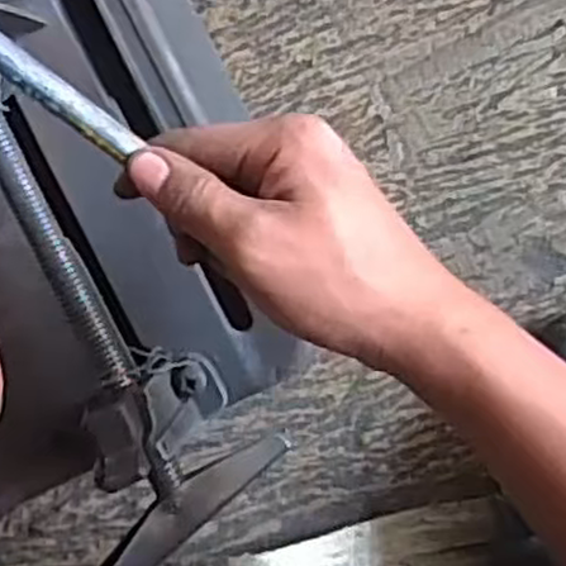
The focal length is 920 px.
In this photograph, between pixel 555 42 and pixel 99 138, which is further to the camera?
pixel 555 42

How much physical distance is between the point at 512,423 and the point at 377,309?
5.5cm

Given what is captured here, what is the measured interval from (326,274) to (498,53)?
0.25 meters

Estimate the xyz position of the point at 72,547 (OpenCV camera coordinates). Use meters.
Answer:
(-0.129, 0.160, 0.584)

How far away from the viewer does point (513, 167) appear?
50.4 centimetres

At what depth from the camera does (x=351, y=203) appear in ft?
1.03

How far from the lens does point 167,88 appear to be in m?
0.45

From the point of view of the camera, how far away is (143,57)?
45.4cm

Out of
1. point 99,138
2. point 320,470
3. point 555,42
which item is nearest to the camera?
point 99,138

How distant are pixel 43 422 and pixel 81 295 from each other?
0.09 m

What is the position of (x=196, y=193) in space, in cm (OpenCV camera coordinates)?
(-3.0, -3.1, 31.6)

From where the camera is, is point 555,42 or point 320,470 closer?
point 555,42

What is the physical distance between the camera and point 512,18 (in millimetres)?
489

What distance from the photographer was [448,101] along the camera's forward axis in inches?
19.76

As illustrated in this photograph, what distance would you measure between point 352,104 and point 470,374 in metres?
0.25

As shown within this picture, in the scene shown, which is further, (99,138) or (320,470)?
(320,470)

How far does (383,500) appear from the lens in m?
0.55

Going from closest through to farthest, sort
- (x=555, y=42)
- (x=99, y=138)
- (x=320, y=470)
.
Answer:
(x=99, y=138) < (x=555, y=42) < (x=320, y=470)

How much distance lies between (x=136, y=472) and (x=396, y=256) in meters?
0.18

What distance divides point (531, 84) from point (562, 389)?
23.9cm

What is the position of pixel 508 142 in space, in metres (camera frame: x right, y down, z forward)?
(0.124, -0.078, 0.503)

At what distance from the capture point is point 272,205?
30.9 centimetres

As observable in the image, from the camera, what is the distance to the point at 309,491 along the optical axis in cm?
55.7
